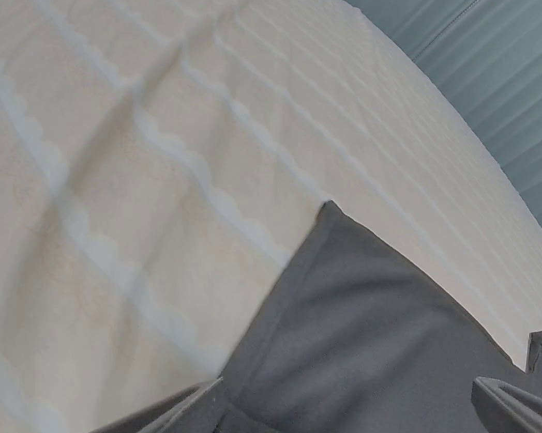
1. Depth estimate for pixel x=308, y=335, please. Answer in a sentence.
Pixel x=308, y=335 sits 15.1cm from the camera.
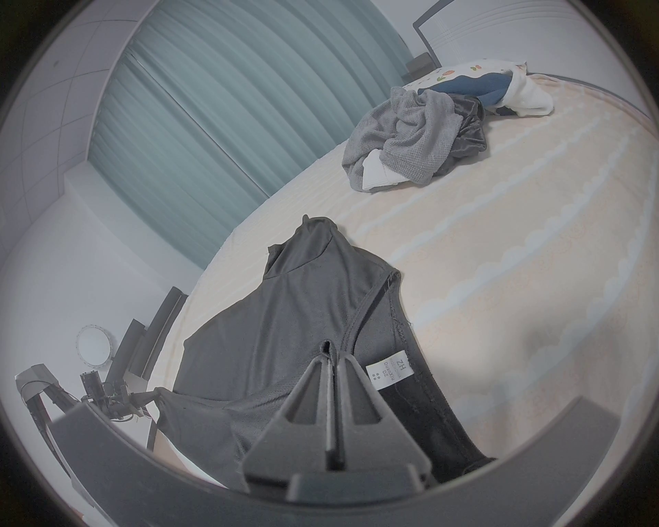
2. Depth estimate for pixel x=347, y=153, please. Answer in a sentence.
Pixel x=347, y=153 sits 35.2cm from the camera.
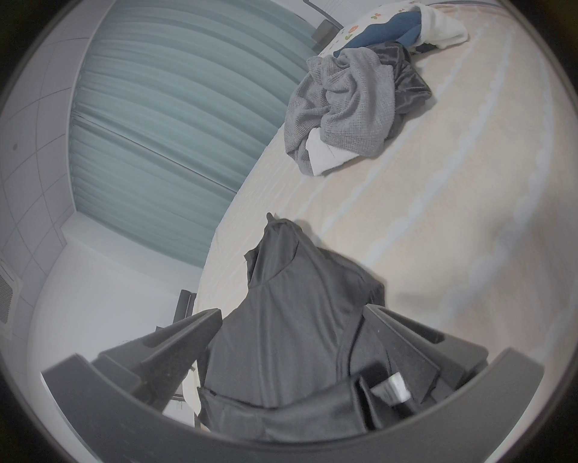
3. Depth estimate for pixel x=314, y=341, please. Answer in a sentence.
Pixel x=314, y=341 sits 14.4cm from the camera.
